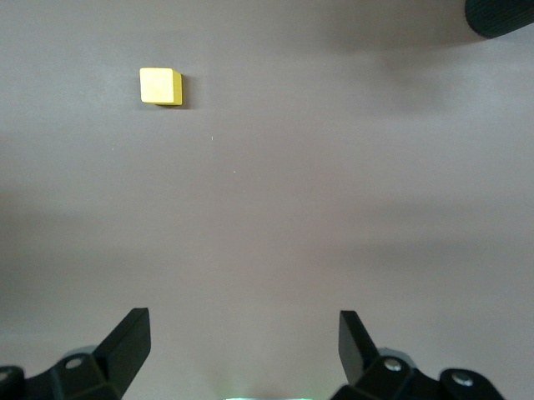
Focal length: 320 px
Find the true width of the block. Roughly is fine. -> Somewhere near 63 mm.
